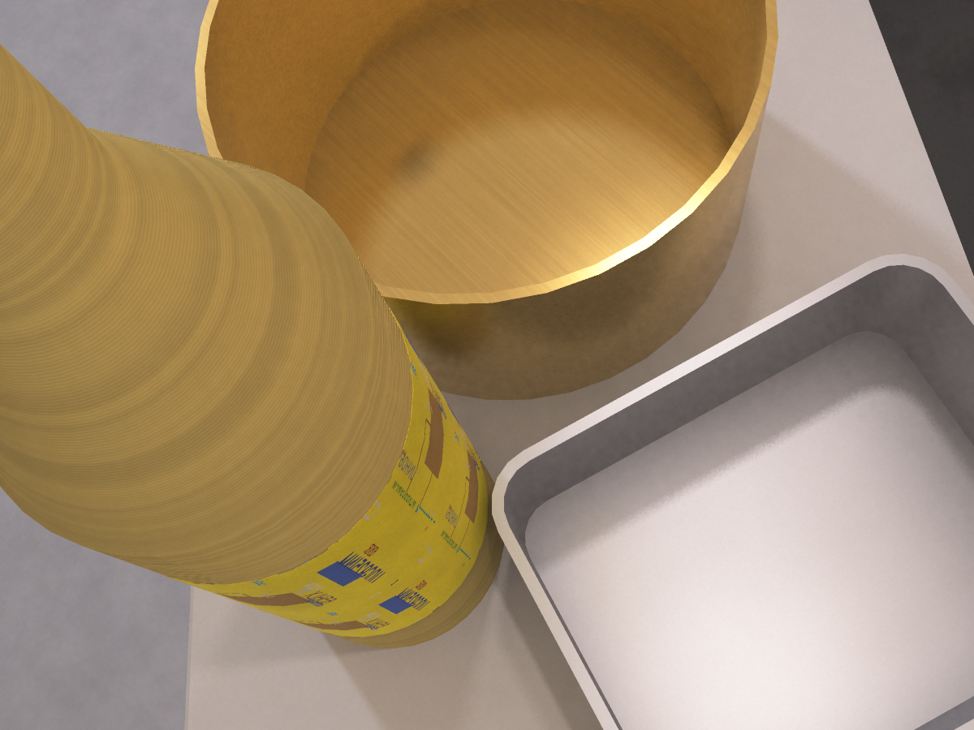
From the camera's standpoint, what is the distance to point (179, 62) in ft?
5.155

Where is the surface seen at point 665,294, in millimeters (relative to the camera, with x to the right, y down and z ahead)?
(54, -21, 339)

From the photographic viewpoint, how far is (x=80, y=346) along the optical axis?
154 millimetres

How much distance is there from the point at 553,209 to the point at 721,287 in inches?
2.60

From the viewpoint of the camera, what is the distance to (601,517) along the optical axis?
365 mm

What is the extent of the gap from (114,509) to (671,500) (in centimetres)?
22.0

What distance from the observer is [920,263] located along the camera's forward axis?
1.053 ft

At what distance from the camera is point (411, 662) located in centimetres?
36.2

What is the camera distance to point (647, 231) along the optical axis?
395 mm

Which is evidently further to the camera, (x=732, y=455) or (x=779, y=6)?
(x=779, y=6)

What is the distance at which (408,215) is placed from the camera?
1.346 ft

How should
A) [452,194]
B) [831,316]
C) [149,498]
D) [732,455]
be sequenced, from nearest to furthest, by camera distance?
[149,498]
[831,316]
[732,455]
[452,194]

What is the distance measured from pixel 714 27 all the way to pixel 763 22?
62 millimetres

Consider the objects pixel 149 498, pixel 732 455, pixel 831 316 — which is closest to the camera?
pixel 149 498

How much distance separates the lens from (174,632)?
130.7 cm

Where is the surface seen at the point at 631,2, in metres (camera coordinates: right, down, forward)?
(0.053, -0.134, 0.414)

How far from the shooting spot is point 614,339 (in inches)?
13.69

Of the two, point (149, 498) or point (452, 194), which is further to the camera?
point (452, 194)

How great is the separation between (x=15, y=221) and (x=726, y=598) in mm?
270

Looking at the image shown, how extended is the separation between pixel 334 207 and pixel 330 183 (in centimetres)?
1.0

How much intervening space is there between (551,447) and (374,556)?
0.086m

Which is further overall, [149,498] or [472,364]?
[472,364]

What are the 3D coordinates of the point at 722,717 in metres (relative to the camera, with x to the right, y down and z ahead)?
(0.072, 0.107, 0.340)
